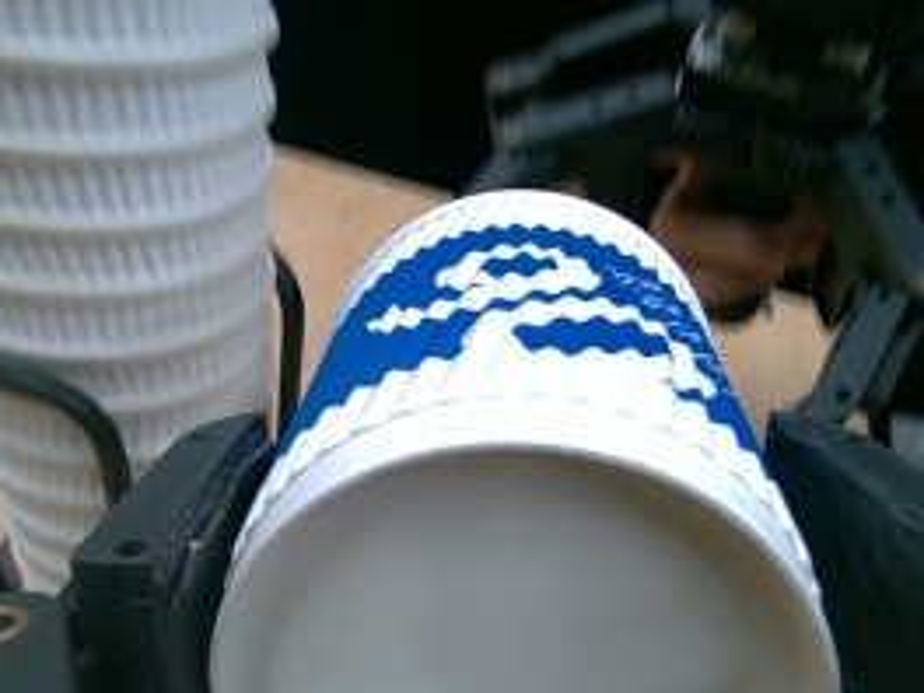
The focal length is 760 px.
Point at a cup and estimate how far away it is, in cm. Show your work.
Location: (523, 659)
Opposite edges: (250, 516), (789, 516)
Apparent size = 789 − 250 = 539 px
True size ≈ 5.0 cm
Distance from the camera = focal length × true size / apparent size = 760 × 5.0 / 539 = 7.1 cm
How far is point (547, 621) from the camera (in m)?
0.072
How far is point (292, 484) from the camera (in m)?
0.070
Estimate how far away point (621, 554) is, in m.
0.069
